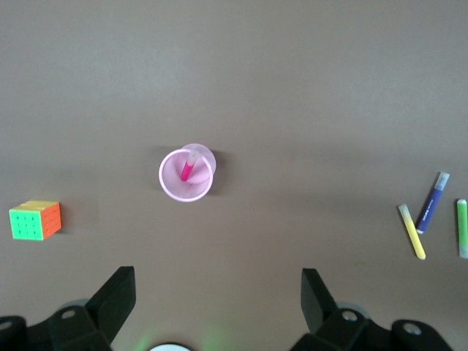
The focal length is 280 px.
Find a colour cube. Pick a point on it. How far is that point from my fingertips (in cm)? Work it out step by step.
Where the fingertips would meet: pixel (218, 285), depth ~ 16.4 cm
Colour cube: pixel (36, 220), depth ~ 53.4 cm
Forward = object depth - fingertip depth = 53.4 - 16.4 = 37.0 cm
Right of the fingertips ~ -37.0 cm
Down from the fingertips ~ 1.7 cm
Distance = sqrt(forward**2 + right**2 + down**2) = sqrt(37.0**2 + (-37.0)**2 + 1.7**2) = 52.4 cm
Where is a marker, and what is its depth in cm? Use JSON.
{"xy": [188, 170], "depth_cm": 50.9}
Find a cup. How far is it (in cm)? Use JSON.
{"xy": [169, 186], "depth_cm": 49.2}
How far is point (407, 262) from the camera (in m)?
0.610
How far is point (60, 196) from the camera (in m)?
0.584
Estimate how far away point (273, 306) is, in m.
0.641
